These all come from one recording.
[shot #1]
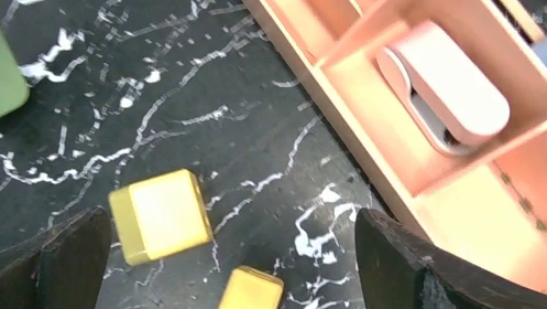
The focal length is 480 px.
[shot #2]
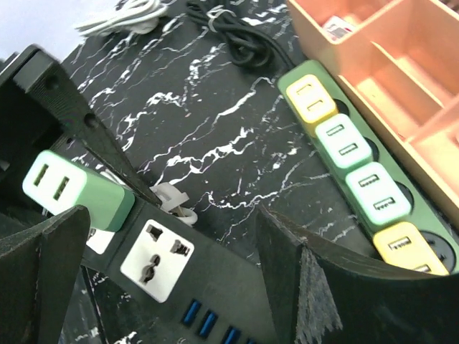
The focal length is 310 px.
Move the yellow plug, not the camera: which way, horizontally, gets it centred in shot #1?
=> right
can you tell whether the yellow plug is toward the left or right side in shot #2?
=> right
